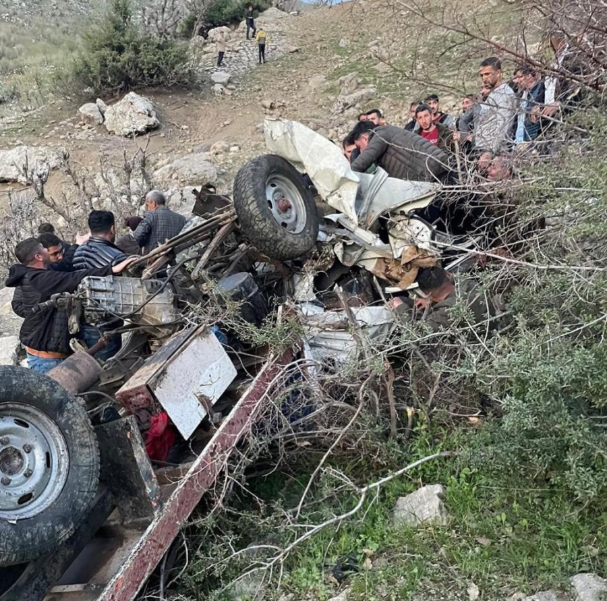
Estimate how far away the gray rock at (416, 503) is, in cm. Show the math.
Edge pixels: (393, 513), (447, 513)
True size ≈ 29.4 cm
Size in pixels = 447 − 393 = 54 px
Focal length ≈ 640 px
Depth = focal length × true size / size in pixels = 640 × 29.4 / 54 = 348.4 cm
